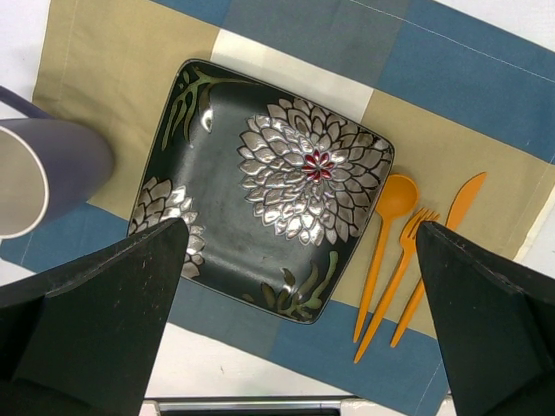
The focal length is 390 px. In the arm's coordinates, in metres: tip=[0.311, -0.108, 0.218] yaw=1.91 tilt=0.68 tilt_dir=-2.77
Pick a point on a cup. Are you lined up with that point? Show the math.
Cup: pixel (45, 177)
Spot straight below the gripper: (316, 156)
Error right in the image ≈ -0.180 m
Error up in the image ≈ -0.003 m
Image right, in the arm's axes = (cos(yaw), sin(yaw)) = (cos(1.91), sin(1.91)) = (-0.333, 0.943)
Image up, in the arm's axes = (-sin(yaw), cos(yaw)) = (-0.943, -0.333)
Move = error right × image right + error up × image up = -0.180 × (-0.333, 0.943) + (-0.003) × (-0.943, -0.333) = (0.063, -0.169) m
Goal = tip + move = (0.311, -0.108) + (0.063, -0.169) = (0.374, -0.277) m
Length of the move = √(0.063² + (-0.169)²) = 0.180 m
Lined up (within 0.02 m)? 0.180 ≥ 0.02, so no
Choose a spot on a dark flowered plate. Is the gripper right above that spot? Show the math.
Dark flowered plate: pixel (215, 166)
Spot straight below the gripper: (316, 156)
Error right in the image ≈ -0.091 m
Error up in the image ≈ -0.010 m
Image right, in the arm's axes = (cos(yaw), sin(yaw)) = (cos(1.91), sin(1.91)) = (-0.333, 0.943)
Image up, in the arm's axes = (-sin(yaw), cos(yaw)) = (-0.943, -0.333)
Move = error right × image right + error up × image up = -0.091 × (-0.333, 0.943) + (-0.010) × (-0.943, -0.333) = (0.040, -0.082) m
Goal = tip + move = (0.311, -0.108) + (0.040, -0.082) = (0.351, -0.190) m
Length of the move = √(0.040² + (-0.082)²) = 0.091 m
Lined up (within 0.02 m)? 0.091 ≥ 0.02, so no
